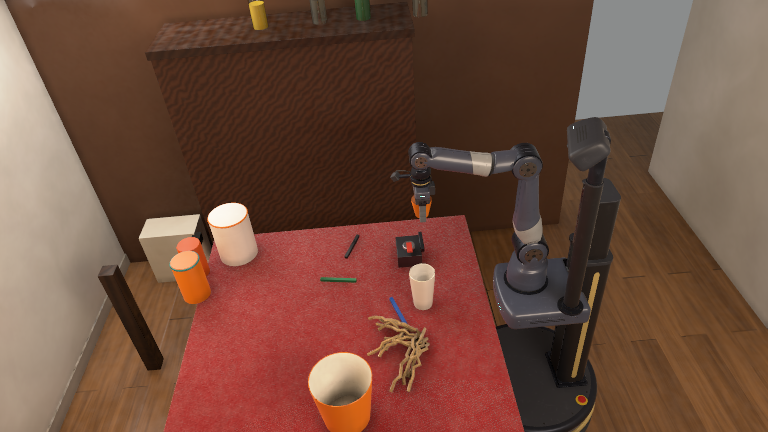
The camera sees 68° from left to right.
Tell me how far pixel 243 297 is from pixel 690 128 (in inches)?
110.90

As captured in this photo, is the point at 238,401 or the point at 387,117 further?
the point at 387,117

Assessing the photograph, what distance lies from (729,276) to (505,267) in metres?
1.775

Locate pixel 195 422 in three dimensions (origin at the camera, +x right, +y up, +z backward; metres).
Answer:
(-0.618, -0.677, -1.874)

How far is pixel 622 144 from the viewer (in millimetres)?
4346

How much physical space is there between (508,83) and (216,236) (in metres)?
1.709

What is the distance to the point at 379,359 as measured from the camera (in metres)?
2.021

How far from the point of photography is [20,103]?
8.801ft

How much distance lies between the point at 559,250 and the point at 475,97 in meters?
1.101

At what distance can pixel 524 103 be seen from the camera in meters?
3.122

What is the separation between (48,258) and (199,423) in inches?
57.68

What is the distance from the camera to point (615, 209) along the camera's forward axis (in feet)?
6.176

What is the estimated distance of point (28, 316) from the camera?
2.598 m

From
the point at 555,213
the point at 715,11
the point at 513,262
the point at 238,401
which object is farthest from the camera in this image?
the point at 555,213

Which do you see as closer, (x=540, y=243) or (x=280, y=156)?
(x=540, y=243)

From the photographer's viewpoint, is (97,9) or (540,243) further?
(97,9)

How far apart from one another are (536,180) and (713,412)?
63.14 inches

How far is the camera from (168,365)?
3.001m

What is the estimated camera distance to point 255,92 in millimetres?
2622

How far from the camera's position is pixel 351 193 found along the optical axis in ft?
9.870

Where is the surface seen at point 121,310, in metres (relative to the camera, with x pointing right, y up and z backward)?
(-1.238, -0.446, -2.696)

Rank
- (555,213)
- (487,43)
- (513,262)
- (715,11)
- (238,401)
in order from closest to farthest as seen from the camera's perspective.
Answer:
(238,401) → (513,262) → (487,43) → (715,11) → (555,213)

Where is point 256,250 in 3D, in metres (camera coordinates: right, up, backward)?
(-0.558, -0.151, -2.500)
